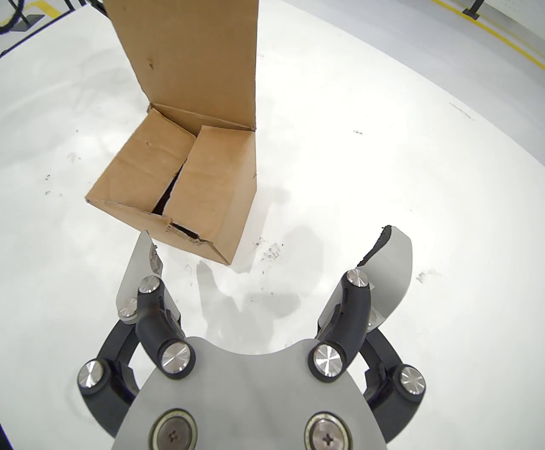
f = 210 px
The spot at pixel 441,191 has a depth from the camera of 20 cm.
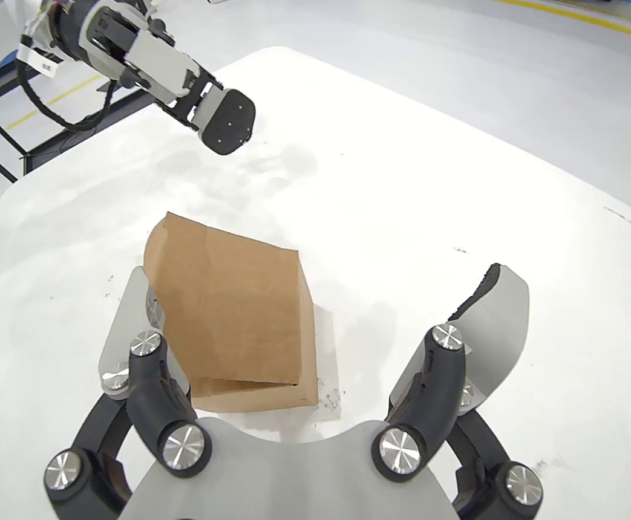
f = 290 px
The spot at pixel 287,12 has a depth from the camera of 227 cm.
